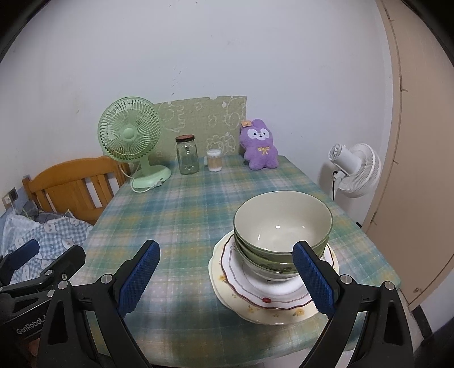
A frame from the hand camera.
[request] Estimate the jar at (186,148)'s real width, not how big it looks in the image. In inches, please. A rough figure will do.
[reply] 3 inches.
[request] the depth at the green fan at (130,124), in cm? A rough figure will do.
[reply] 43 centimetres.
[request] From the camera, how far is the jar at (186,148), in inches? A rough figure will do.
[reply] 23 inches.
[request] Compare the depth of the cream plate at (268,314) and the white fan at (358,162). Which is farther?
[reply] The white fan.
